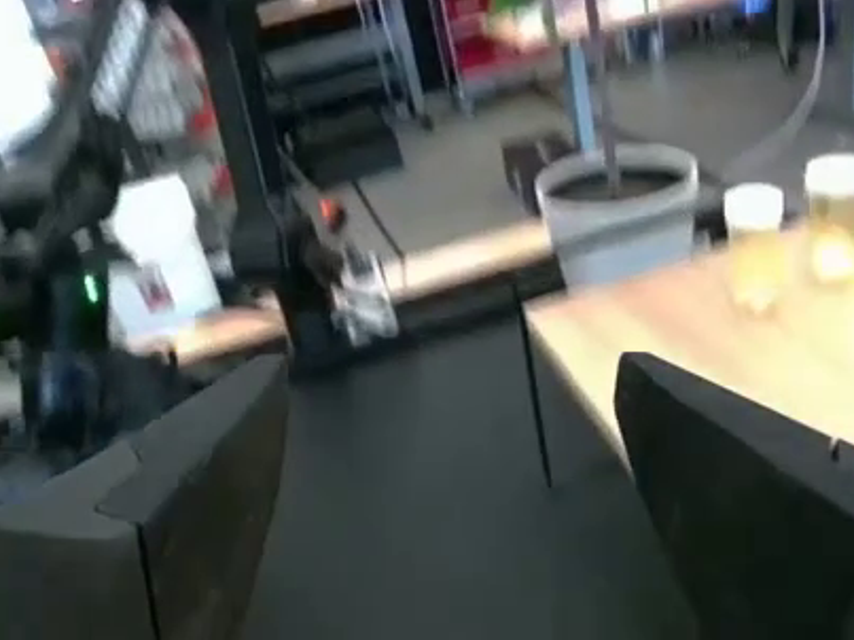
1. How far ahead of your fingertips is the white round cap at pixel 755,202, counting only the way the gripper faces?
23.7 centimeters
2. Where does the white round cap at pixel 755,202 sit, left or right, with respect to the gripper?
right
